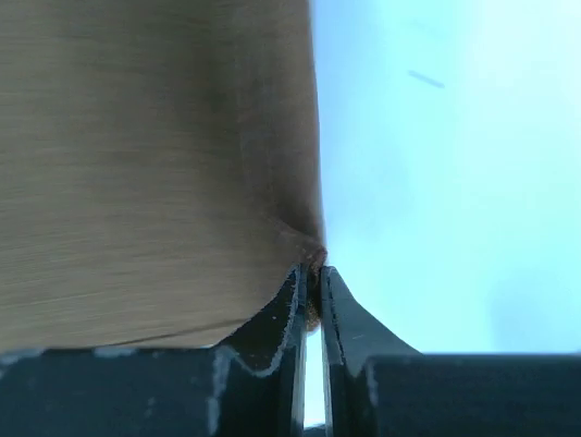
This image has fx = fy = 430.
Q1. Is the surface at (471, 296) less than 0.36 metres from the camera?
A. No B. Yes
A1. B

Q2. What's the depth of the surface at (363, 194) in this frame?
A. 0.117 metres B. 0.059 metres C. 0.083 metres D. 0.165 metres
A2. D

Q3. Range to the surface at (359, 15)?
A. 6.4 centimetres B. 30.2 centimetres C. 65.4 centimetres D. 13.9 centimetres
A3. D

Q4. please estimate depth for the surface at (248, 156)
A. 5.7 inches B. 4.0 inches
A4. A

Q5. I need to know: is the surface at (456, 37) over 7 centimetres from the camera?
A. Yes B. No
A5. A

